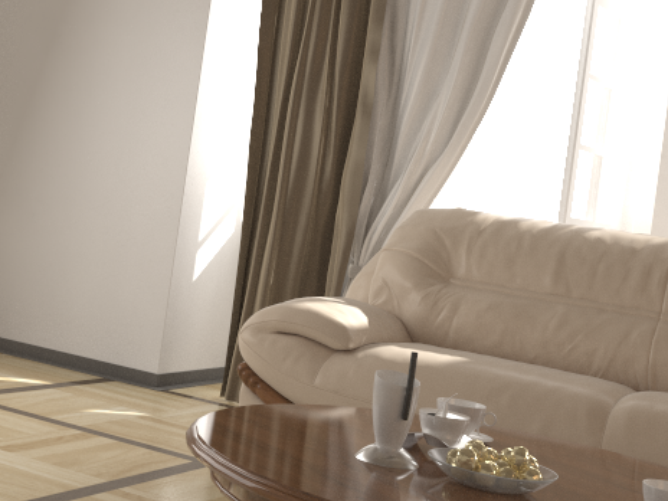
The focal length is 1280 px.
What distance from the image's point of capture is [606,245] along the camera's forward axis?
405cm

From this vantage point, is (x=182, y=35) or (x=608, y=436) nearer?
(x=608, y=436)

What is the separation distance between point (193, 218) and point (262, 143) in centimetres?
43

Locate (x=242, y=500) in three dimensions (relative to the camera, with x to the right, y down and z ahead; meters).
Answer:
(-0.16, 0.43, 2.24)

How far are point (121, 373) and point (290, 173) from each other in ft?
3.61

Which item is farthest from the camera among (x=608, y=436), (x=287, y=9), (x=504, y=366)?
(x=287, y=9)

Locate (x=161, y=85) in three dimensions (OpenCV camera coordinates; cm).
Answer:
(-72, -69, 528)

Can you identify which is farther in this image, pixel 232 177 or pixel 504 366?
pixel 232 177

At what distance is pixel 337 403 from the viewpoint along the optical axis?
11.8 feet

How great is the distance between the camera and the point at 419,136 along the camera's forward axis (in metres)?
5.07

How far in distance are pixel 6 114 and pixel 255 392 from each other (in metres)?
2.44

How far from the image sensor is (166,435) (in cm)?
433

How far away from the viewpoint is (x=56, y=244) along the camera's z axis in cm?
547

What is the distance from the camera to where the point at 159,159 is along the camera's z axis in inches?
208

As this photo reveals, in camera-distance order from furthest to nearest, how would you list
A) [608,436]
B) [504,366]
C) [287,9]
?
[287,9], [504,366], [608,436]

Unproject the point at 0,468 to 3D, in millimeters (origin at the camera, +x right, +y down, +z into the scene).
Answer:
(-916, 602, 3492)

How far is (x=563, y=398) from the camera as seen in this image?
342cm

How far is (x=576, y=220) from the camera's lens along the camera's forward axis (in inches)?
198

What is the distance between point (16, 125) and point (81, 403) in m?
1.53

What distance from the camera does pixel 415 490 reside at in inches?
87.4

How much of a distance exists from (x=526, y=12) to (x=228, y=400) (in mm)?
1935

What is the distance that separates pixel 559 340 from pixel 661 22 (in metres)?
2.02

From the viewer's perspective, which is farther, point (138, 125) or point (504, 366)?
point (138, 125)
